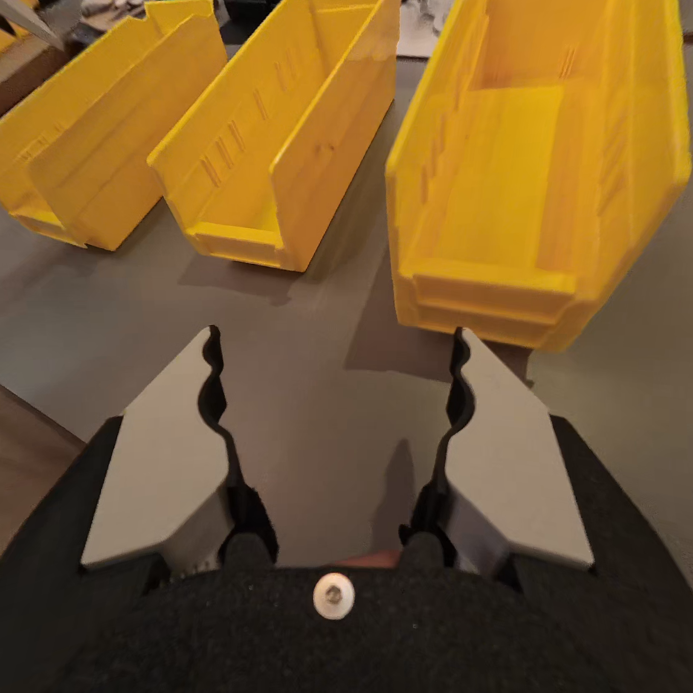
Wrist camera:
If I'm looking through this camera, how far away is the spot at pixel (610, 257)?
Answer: 6.0 inches
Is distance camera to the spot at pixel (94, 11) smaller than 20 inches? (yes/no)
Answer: No
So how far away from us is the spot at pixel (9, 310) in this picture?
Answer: 14.0 inches
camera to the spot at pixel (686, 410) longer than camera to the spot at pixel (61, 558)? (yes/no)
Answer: Yes
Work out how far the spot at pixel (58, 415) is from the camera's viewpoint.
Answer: 10.9 inches
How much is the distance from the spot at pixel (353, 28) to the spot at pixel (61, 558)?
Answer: 19.0 inches
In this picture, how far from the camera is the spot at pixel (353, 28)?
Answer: 14.5 inches
